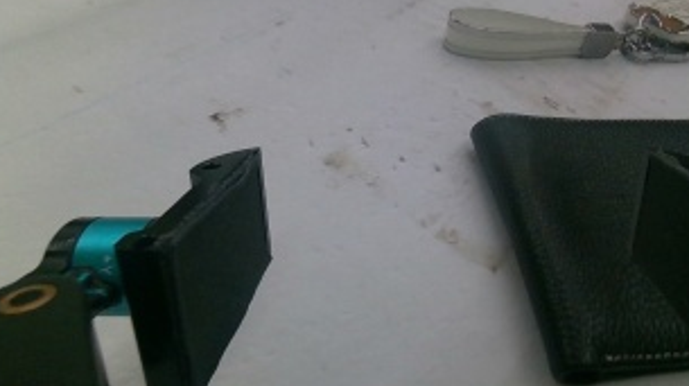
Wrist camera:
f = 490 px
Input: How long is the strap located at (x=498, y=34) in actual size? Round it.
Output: Approx. 3 inches.
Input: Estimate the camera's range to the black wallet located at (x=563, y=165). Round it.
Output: Approx. 7 inches.
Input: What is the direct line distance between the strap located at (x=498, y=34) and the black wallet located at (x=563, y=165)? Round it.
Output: Approx. 3 inches.
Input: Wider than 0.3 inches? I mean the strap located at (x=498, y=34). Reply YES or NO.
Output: YES.
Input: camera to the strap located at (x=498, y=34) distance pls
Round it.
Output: Approx. 9 inches.
